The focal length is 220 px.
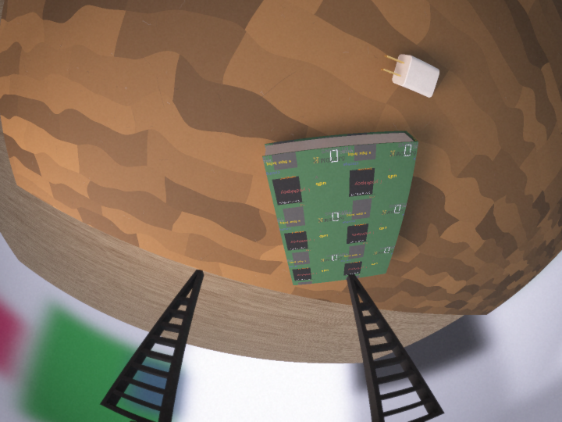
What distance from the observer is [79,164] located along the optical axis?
0.220 metres

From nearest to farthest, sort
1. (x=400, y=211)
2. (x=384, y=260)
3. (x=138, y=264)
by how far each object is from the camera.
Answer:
(x=400, y=211) < (x=384, y=260) < (x=138, y=264)

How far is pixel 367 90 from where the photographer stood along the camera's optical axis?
17.5 cm

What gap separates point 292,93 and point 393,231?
0.652 feet

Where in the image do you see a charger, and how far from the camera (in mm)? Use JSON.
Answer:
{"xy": [414, 74], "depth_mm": 138}

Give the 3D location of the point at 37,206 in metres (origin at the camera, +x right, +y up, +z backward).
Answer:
(-2.504, 0.044, -1.289)

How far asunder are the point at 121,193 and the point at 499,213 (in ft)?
2.048

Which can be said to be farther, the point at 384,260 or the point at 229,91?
the point at 384,260

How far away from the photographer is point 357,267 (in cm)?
30.2

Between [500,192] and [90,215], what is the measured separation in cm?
69.2

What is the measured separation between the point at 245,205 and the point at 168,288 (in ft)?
7.173

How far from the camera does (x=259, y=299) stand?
2.010 m

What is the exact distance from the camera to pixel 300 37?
0.147 meters

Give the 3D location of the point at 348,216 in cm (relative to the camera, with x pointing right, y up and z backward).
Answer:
(7.4, -0.6, -23.8)

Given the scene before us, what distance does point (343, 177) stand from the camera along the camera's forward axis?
8.09 inches

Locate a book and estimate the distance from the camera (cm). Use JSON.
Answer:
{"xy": [340, 202], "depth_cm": 22.5}

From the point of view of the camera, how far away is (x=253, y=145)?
0.710ft

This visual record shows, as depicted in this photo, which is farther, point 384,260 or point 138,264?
point 138,264

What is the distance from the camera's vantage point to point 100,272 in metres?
1.932
